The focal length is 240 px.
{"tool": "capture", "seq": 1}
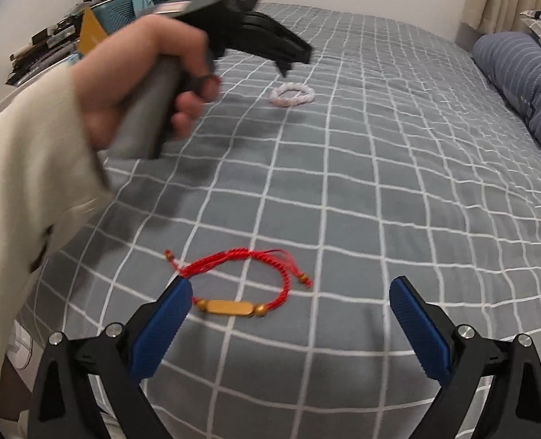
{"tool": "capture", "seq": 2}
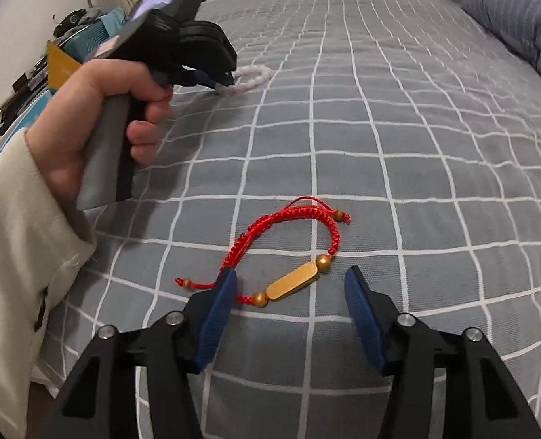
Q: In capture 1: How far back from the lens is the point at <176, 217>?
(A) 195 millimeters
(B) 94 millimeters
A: (A)
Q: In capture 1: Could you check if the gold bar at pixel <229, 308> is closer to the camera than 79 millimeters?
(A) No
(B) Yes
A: (A)
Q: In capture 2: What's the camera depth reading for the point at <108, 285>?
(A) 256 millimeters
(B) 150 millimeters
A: (B)
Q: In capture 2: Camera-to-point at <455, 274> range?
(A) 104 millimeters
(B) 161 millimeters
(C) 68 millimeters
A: (A)
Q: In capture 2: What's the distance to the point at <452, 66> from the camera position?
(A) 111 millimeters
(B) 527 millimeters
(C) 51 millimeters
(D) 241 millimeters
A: (D)
